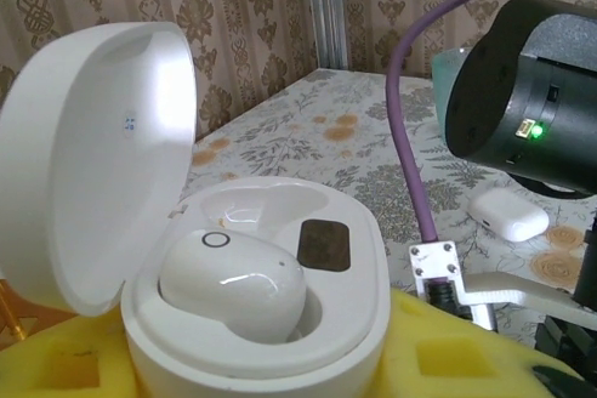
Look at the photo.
Taking depth into account, the white case at pixel <505, 212> and the charging case at pixel <117, 148> are 39.0cm apart.
The distance between the lens and the earbud at pixel <229, 277> is 6.2cm.
Of the white case at pixel <505, 212> and the charging case at pixel <117, 148>, the one sitting further away is the white case.
Physically, the earbud at pixel <229, 277> is about 2.0cm in length.
